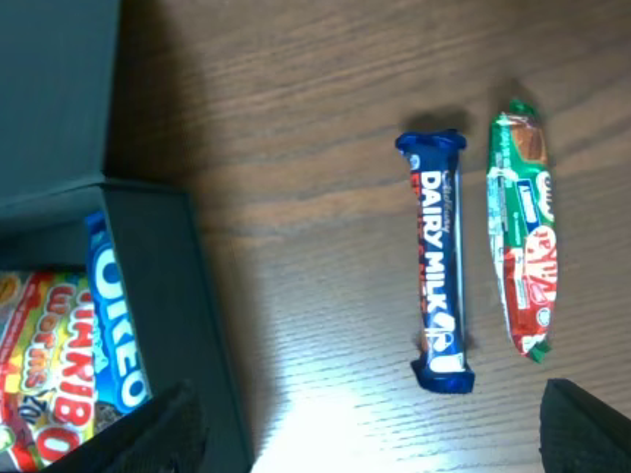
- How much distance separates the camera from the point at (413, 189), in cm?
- Approx. 27.3cm.
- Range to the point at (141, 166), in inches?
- Approx. 12.2in.
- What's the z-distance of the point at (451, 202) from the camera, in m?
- Approx. 0.248m.
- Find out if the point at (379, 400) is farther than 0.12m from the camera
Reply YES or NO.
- YES.
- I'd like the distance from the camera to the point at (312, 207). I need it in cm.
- Approx. 28.7cm.
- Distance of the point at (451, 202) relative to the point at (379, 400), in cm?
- Approx. 12.7cm.
